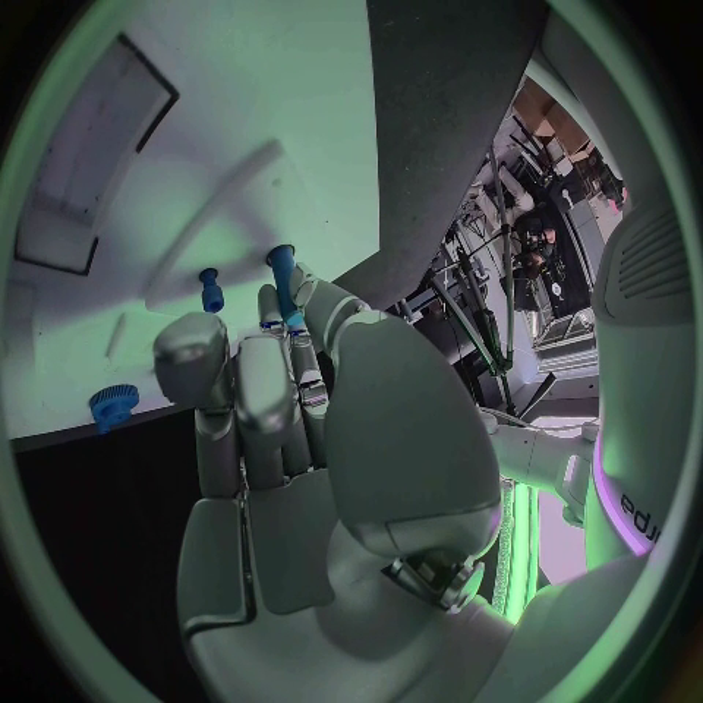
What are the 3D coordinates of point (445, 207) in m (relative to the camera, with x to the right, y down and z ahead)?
(0.126, -0.146, 0.206)

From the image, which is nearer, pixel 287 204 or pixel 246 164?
pixel 246 164

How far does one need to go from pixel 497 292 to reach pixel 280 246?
326.3 cm

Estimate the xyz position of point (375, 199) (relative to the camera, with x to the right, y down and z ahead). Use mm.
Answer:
(24, -98, 141)

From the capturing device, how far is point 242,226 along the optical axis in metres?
0.091

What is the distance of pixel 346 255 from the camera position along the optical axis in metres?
0.196

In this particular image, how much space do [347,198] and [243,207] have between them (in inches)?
2.90

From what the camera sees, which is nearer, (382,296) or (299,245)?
(299,245)

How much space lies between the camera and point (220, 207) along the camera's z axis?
0.074 meters

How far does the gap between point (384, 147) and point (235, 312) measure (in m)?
0.159

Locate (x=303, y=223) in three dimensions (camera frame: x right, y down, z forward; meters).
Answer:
(-0.029, -0.069, 0.121)

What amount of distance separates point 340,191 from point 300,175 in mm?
34

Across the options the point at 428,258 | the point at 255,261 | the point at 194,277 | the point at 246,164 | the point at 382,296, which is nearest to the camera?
the point at 246,164

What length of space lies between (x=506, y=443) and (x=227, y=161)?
19.61 inches

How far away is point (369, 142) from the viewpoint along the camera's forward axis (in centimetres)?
9.0

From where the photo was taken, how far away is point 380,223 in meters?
0.178

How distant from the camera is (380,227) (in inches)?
7.24

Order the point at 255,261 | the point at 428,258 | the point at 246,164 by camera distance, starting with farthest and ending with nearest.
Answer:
the point at 428,258 > the point at 255,261 > the point at 246,164

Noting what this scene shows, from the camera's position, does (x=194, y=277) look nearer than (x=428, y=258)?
Yes

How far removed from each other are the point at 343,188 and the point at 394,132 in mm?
45

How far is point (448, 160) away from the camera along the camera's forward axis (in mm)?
130

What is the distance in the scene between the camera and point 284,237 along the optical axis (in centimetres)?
12.1

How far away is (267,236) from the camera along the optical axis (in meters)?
0.109
